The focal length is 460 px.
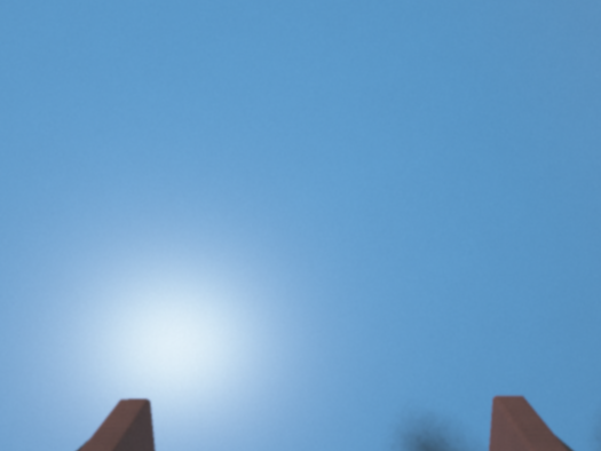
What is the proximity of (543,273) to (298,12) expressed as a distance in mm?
209

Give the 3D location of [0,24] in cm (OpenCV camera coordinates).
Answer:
(-21.7, -14.5, 34.5)

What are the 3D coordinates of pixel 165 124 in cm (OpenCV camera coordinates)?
(-8.2, -6.2, 28.5)

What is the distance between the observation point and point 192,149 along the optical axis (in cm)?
27.4

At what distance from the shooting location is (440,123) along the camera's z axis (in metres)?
0.246

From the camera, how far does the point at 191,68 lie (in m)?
0.295

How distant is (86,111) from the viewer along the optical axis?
0.988ft

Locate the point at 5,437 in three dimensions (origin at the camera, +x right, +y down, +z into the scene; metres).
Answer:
(-0.153, 0.110, 0.241)

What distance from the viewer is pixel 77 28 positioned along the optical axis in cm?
32.8

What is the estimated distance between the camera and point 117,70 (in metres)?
0.307

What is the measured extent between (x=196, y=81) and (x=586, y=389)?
265 mm

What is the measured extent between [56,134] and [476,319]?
274 millimetres

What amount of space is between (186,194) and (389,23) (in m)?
0.156

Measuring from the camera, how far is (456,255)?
0.221 metres

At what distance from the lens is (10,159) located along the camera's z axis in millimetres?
301

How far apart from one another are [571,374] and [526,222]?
7.2 centimetres

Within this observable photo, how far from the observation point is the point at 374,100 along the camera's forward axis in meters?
0.259
